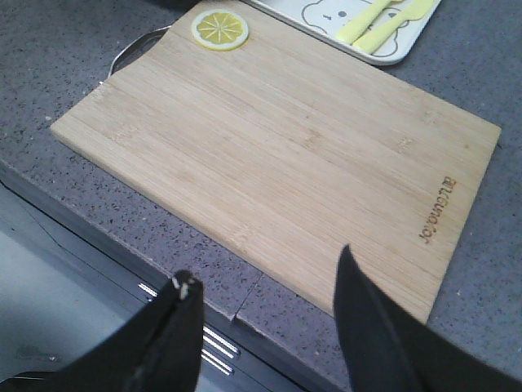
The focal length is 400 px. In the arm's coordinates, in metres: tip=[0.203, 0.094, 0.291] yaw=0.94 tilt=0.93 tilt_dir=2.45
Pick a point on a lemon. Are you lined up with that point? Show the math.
Lemon: pixel (218, 28)
Going straight down, the gripper lands at: (247, 377)
Error right in the picture: about -0.034 m
Error up in the picture: about 0.317 m
Picture right, in the arm's axes = (cos(yaw), sin(yaw)) = (cos(0.94), sin(0.94)) = (0.590, 0.808)
Picture up, in the arm's axes = (-sin(yaw), cos(yaw)) = (-0.808, 0.590)
Move = error right * picture right + error up * picture up = -0.034 * (0.590, 0.808) + 0.317 * (-0.808, 0.590) = (-0.276, 0.160) m
Goal = tip + move = (0.203, 0.094) + (-0.276, 0.160) = (-0.073, 0.254) m
Length of the move = sqrt((-0.276)^2 + 0.160^2) = 0.319 m
Lined up (within 0.02 m)? 0.319 >= 0.02, so no
